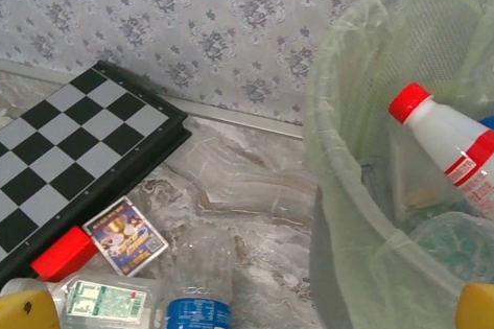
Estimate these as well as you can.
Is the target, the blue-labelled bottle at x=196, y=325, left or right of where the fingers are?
Left.
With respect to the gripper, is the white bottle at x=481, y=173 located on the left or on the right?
Right.
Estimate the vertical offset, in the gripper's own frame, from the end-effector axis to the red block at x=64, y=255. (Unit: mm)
Down by 213 mm.
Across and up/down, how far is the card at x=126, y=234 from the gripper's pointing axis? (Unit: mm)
Left by 143 mm; down by 209 mm.
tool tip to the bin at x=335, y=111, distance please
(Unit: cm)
Approx. 14.6 cm.
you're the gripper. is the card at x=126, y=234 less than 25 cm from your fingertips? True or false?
False.
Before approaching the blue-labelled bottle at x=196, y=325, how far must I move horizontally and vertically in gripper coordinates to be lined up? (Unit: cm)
Left by 5.0 cm; down by 22.0 cm.
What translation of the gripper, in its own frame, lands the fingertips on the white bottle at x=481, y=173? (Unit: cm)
Right by 15.1 cm; down by 5.5 cm; forward by 16.6 cm.
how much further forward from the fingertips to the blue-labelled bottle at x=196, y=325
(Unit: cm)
Approx. 19.2 cm.
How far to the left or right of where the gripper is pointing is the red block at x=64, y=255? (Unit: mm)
Left by 203 mm.
